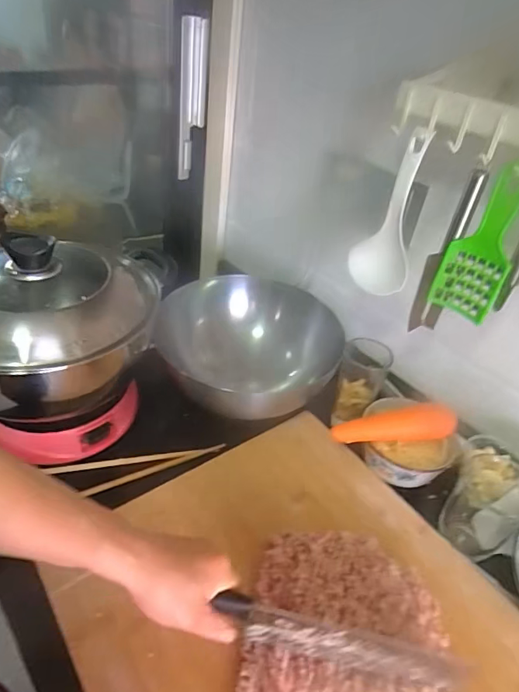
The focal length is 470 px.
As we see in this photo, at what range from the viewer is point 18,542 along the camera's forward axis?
1.078ft

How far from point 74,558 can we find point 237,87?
73.9 centimetres

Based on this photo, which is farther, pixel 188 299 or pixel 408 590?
pixel 188 299

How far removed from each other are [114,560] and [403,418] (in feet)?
1.22

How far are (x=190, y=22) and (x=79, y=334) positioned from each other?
1.847ft

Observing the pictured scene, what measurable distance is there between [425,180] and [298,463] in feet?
1.30

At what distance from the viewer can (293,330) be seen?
2.380 feet

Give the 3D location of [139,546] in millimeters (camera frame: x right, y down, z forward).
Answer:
(-91, 150, 349)

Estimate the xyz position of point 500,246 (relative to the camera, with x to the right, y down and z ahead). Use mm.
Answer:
(243, -101, 476)

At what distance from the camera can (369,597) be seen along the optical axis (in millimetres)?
465

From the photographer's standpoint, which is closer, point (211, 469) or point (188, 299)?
point (211, 469)

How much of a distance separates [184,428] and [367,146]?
58.7cm

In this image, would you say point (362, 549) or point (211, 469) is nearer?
point (362, 549)

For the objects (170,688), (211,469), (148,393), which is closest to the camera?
(170,688)

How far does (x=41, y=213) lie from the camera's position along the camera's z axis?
965 mm

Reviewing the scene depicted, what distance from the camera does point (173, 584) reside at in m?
0.35

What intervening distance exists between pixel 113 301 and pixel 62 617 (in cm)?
32.9

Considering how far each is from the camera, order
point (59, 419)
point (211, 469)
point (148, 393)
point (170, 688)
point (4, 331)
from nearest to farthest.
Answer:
point (170, 688)
point (4, 331)
point (59, 419)
point (211, 469)
point (148, 393)

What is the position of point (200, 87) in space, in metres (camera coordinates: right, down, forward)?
(-0.110, -0.479, 0.859)

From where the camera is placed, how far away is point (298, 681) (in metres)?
0.41

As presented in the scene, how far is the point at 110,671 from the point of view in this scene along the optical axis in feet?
1.37

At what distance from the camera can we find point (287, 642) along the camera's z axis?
40.9 centimetres

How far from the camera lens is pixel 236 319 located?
0.73 meters
